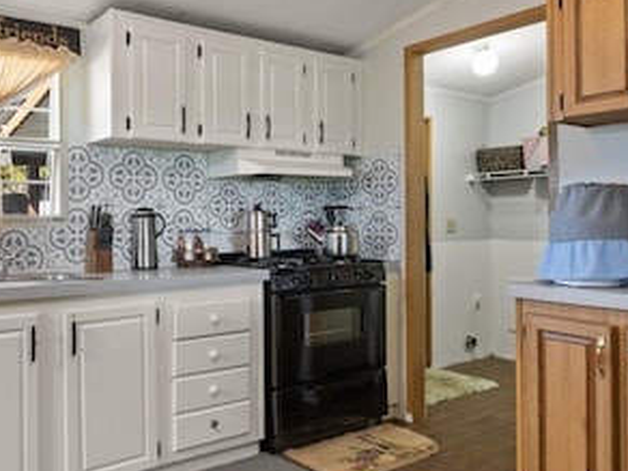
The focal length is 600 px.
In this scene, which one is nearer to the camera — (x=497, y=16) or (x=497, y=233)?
(x=497, y=16)

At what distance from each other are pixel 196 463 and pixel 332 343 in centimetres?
97

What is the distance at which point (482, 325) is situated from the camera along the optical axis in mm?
5464

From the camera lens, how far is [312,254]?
379 cm

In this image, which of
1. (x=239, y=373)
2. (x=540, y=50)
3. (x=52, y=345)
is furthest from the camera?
(x=540, y=50)

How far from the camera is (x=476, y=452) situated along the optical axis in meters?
3.23

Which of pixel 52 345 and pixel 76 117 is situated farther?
pixel 76 117

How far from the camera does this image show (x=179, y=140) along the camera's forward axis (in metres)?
3.12

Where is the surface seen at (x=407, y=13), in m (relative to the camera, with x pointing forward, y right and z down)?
(3.72, 0.54, -1.34)

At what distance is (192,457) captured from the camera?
2.80m

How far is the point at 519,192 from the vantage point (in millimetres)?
5305

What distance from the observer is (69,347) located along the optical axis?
2361mm

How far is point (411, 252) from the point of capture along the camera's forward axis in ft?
12.4

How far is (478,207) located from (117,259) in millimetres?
3410

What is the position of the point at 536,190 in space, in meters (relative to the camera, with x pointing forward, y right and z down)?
(5.18, 1.79, -0.37)

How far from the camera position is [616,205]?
233 centimetres

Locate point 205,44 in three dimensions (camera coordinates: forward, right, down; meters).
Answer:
(3.24, -0.61, -1.05)

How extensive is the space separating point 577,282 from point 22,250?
2490 mm

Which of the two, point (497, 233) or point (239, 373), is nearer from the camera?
point (239, 373)

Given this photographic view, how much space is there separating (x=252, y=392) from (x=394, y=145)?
5.85 ft

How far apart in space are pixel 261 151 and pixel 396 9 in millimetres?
1175

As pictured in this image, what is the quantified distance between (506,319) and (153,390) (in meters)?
3.68

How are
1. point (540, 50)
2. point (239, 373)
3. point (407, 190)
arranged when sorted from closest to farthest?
point (239, 373) → point (407, 190) → point (540, 50)
